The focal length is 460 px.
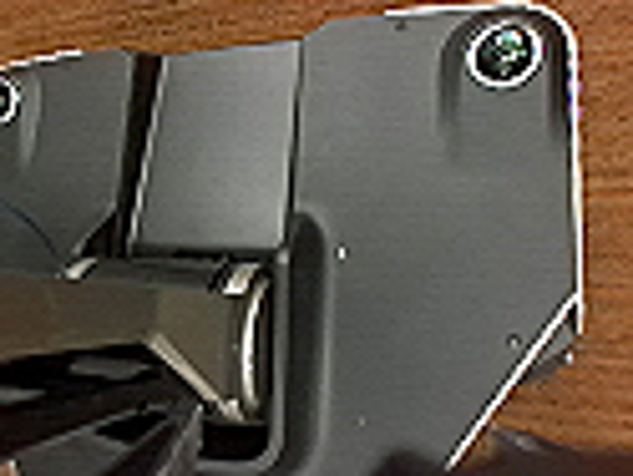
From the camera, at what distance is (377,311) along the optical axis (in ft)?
1.30

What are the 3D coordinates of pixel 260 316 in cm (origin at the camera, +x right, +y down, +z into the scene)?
(-4.3, 6.0, 34.9)

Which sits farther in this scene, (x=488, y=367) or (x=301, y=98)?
(x=301, y=98)

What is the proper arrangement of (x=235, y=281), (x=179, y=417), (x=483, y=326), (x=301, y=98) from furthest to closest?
(x=301, y=98) > (x=483, y=326) > (x=235, y=281) > (x=179, y=417)

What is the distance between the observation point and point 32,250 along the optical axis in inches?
19.07

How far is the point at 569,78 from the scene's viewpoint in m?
0.39

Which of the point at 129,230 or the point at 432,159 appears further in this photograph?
the point at 129,230

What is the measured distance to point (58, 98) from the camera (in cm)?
50.0

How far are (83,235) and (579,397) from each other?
0.60 meters

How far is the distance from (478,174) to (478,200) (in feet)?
0.07

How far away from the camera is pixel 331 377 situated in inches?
15.39

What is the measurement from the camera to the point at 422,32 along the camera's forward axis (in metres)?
0.41

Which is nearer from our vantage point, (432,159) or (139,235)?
(432,159)

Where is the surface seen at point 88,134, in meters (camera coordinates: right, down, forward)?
(-0.251, -0.115, 0.482)

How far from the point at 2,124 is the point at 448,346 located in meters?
0.54

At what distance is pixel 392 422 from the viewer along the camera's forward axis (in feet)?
1.25

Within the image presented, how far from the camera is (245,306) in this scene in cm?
33.6

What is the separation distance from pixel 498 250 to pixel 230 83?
12.33 inches

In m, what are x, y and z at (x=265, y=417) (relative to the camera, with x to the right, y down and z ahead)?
(-0.040, 0.142, 0.357)

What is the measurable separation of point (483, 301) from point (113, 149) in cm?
39.1

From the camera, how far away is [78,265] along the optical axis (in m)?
0.36

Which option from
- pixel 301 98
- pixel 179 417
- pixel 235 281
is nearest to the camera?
pixel 179 417

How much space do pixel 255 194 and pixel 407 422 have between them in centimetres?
24.8
